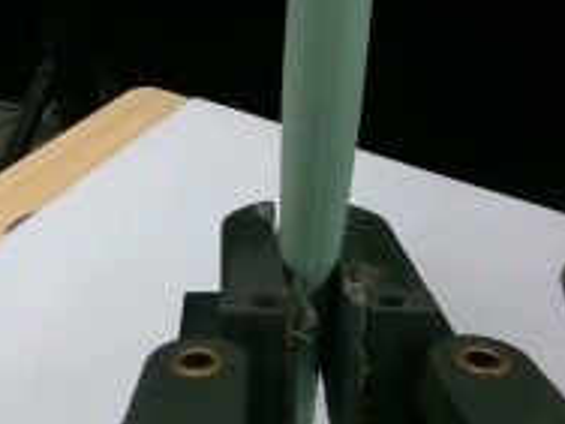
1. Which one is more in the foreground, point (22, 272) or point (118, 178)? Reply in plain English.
Point (22, 272) is nearer the lens.
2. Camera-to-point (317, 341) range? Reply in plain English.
Looks like 93 millimetres.
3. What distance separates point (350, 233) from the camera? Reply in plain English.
About 99 millimetres from the camera.
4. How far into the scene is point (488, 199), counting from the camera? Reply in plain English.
I'd say 561 millimetres.
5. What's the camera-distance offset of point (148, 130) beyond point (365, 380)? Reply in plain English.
The gap is 528 millimetres.
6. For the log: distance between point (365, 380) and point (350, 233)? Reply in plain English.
That's roughly 27 millimetres.
